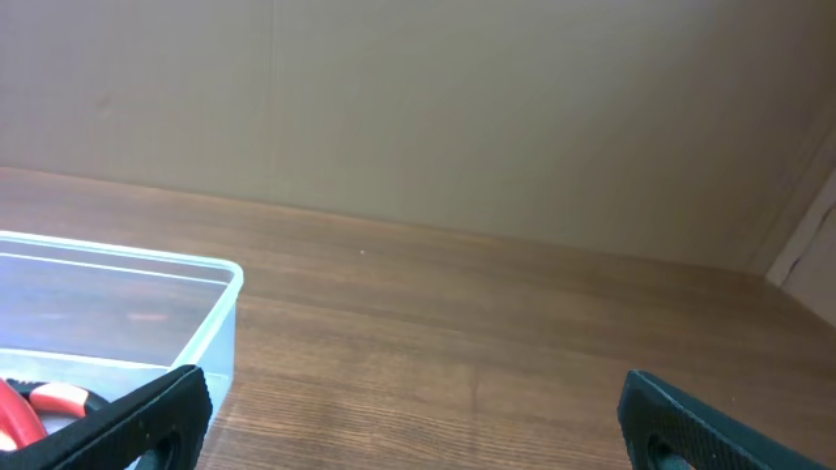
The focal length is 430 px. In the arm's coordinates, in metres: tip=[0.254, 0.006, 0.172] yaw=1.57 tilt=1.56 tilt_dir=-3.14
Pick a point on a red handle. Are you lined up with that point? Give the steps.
Red handle: at (26, 405)
Where the gripper would land if it went straight down: below the picture
Error right in the picture ≈ -0.212 m
Error up in the picture ≈ 0.110 m
Picture right, in the arm's axes = (cos(yaw), sin(yaw)) = (cos(1.57), sin(1.57)) = (0.001, 1.000)
Picture up, in the arm's axes = (-sin(yaw), cos(yaw)) = (-1.000, 0.001)
Move = error right × picture right + error up × picture up = -0.212 × (0.001, 1.000) + 0.110 × (-1.000, 0.001) = (-0.110, -0.212) m
New position = tip + move = (0.254, 0.006) + (-0.110, -0.212) = (0.144, -0.206) m
Distance to move = √((-0.110)² + (-0.212)²) = 0.239 m
Lined up (within 0.02 m)? 0.239 ≥ 0.02, so no
